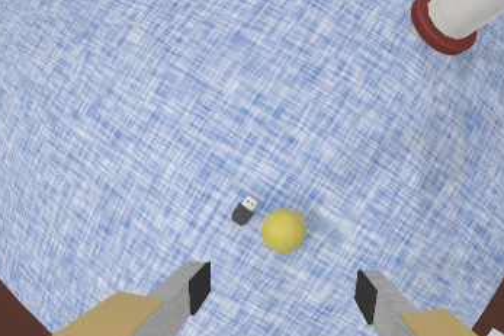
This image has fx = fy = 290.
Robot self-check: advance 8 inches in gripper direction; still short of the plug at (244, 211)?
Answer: no
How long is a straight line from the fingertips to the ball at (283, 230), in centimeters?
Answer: 11 centimeters
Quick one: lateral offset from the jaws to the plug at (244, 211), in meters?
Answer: left 0.04 meters
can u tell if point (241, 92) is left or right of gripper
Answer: left
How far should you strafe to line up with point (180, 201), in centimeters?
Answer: left 11 centimeters
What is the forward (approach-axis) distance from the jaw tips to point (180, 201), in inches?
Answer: 6 inches
